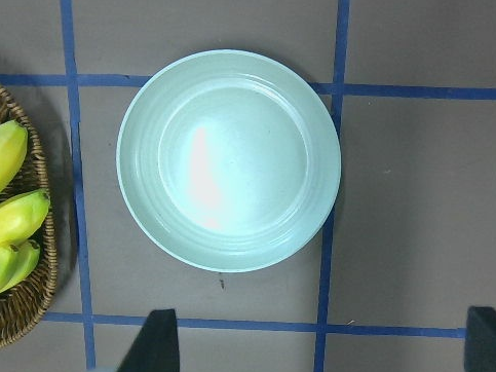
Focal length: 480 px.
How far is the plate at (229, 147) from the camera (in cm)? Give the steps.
True size: about 19.8 cm
Edge pixels: (116, 161), (340, 161)
Size in pixels = 340 - 116 = 224 px
Depth = focal length * true size / size in pixels = 480 * 19.8 / 224 = 42.4 cm
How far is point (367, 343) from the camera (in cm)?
49.7
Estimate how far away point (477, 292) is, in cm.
48.0
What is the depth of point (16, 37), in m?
0.43
